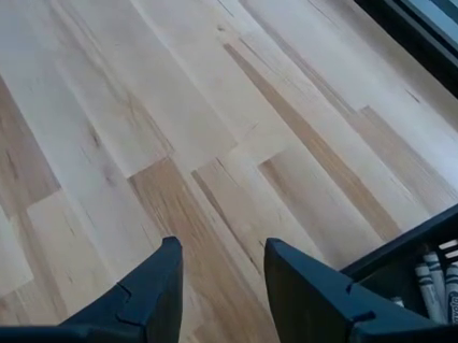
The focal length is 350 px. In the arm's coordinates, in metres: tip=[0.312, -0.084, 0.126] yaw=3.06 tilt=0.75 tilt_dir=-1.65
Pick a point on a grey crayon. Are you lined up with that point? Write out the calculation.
Grey crayon: pixel (453, 279)
Going straight down, the gripper lands at: (212, 297)
Gap right in the image ≈ 0.158 m
Gap up in the image ≈ 0.010 m
Image right, in the arm's axes = (cos(yaw), sin(yaw)) = (cos(3.06), sin(3.06)) = (-0.997, 0.082)
Image up, in the arm's axes = (-sin(yaw), cos(yaw)) = (-0.082, -0.997)
Move = gap right * image right + gap up * image up = 0.158 * (-0.997, 0.082) + 0.010 * (-0.082, -0.997) = (-0.158, 0.003) m
Target = tip + move = (0.312, -0.084) + (-0.158, 0.003) = (0.154, -0.081) m
Length of the move = sqrt((-0.158)^2 + 0.003^2) = 0.158 m
Lined up (within 0.02 m)? 0.158 >= 0.02, so no
